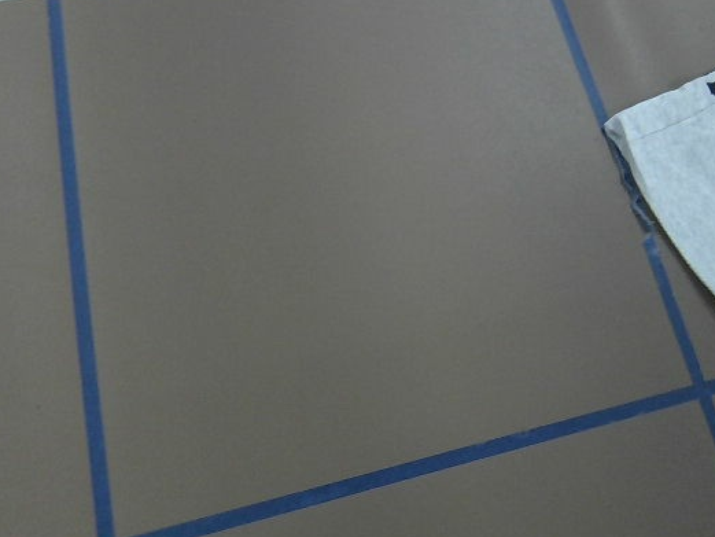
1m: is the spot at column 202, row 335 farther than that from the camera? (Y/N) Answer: N
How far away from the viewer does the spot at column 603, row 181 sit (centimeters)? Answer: about 48.5cm
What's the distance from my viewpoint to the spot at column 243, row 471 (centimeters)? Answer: about 40.8cm
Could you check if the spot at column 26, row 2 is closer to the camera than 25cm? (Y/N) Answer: N
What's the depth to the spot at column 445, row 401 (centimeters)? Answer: about 42.9cm
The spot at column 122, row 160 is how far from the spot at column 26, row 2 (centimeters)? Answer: about 15.5cm
